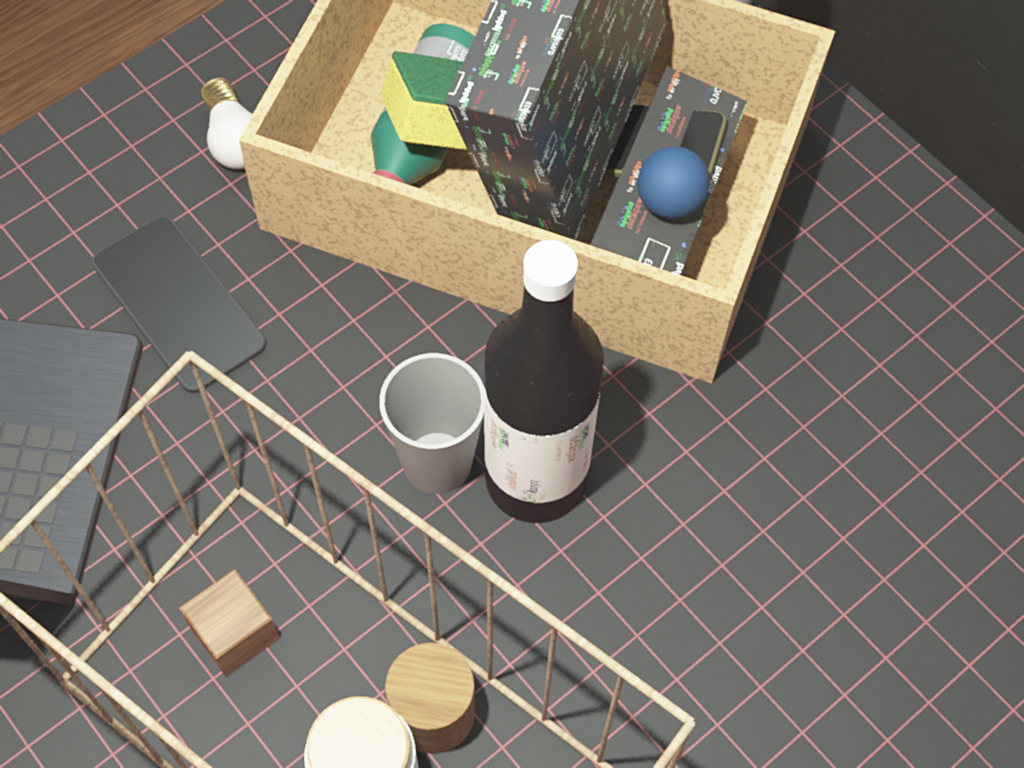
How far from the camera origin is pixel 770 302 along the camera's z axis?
121.9 centimetres

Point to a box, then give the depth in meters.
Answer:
(551, 101), 1.028 meters

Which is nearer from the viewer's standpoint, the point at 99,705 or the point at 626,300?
the point at 99,705

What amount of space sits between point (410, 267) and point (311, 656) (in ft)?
1.024

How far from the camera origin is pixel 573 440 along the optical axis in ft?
3.341

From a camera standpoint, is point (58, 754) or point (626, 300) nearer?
point (58, 754)

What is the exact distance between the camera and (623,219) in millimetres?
1164

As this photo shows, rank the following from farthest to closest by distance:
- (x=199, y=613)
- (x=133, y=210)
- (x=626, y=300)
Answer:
1. (x=133, y=210)
2. (x=626, y=300)
3. (x=199, y=613)

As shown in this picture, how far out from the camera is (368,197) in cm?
113.8

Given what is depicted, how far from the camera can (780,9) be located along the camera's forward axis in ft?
5.912

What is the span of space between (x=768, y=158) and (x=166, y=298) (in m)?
0.499

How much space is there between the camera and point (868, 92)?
176.1 centimetres

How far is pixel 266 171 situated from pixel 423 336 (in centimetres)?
17.3

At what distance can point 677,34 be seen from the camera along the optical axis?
124.6 cm

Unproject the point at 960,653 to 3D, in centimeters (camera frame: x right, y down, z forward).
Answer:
(31.6, 19.0, 109.2)

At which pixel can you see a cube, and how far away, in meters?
(230, 622), 1.048 meters

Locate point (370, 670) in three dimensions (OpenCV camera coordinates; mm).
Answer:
(-99, 200, 1081)

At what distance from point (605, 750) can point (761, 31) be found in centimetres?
56.0

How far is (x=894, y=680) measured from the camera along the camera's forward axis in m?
1.082
